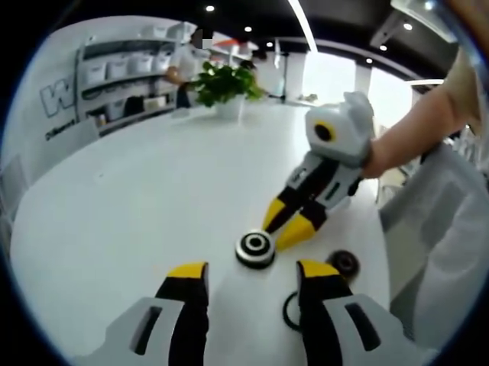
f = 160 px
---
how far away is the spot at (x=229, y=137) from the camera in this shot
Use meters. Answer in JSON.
{"answer_m": 0.5}
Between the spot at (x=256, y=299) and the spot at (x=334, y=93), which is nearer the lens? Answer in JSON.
{"answer": "spot at (x=256, y=299)"}
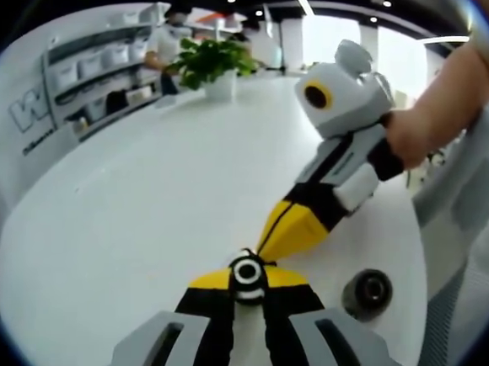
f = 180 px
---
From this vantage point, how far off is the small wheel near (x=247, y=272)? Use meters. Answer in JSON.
{"answer_m": 0.1}
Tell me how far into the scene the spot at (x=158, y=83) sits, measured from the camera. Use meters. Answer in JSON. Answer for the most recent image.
{"answer_m": 2.2}
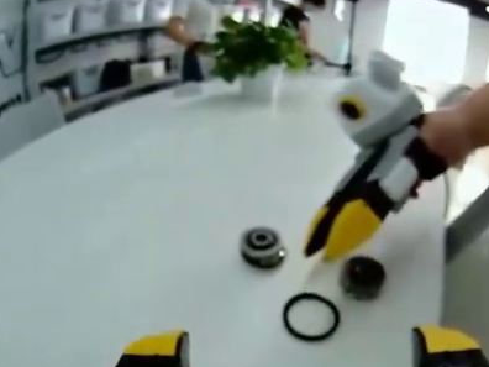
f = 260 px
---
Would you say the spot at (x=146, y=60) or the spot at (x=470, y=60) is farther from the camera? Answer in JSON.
{"answer": "spot at (x=470, y=60)"}
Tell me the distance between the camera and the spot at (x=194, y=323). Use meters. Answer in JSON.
{"answer_m": 0.2}
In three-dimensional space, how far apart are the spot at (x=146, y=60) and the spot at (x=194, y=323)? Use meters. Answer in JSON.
{"answer_m": 2.9}
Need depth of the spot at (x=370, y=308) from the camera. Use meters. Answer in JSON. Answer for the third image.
{"answer_m": 0.2}
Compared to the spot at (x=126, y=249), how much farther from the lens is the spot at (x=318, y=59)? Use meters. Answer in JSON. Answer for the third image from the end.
{"answer_m": 3.3}
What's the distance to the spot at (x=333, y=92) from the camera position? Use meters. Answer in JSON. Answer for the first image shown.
{"answer_m": 3.8}
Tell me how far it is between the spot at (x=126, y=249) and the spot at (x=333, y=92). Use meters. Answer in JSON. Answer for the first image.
{"answer_m": 5.4}
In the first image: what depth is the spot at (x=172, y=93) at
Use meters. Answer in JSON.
{"answer_m": 2.2}
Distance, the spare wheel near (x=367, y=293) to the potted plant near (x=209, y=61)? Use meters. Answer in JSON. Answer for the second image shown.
{"answer_m": 0.8}
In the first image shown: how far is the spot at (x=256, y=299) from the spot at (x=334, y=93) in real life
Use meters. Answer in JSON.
{"answer_m": 5.4}
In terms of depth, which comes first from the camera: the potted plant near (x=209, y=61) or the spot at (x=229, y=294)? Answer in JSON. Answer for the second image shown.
{"answer": "spot at (x=229, y=294)"}
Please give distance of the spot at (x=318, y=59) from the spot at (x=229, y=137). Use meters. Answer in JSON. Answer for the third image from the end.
{"answer_m": 5.2}
